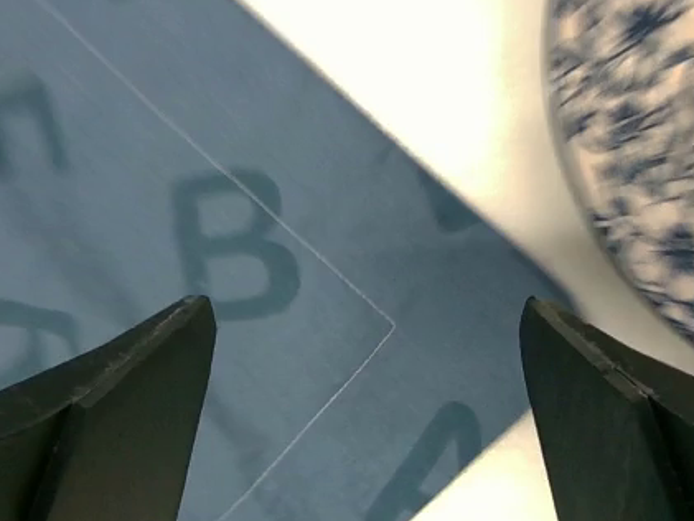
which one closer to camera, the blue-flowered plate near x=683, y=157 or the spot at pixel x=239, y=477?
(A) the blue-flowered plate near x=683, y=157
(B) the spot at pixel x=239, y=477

A

